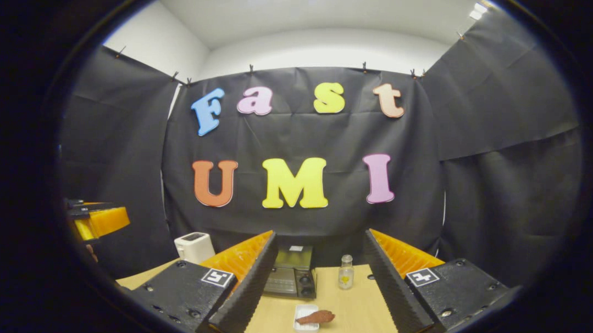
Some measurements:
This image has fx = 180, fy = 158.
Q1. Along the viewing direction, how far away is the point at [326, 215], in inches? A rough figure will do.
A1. Looks like 35 in.

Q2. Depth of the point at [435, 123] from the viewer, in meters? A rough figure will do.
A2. Depth: 0.82 m.

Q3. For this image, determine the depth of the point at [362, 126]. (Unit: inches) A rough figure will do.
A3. 37 in, roughly.

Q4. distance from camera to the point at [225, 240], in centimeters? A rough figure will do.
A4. The camera is 90 cm from the point at [225, 240].

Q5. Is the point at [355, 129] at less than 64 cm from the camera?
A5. No

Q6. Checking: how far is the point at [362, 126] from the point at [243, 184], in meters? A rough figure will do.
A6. Roughly 0.77 m.

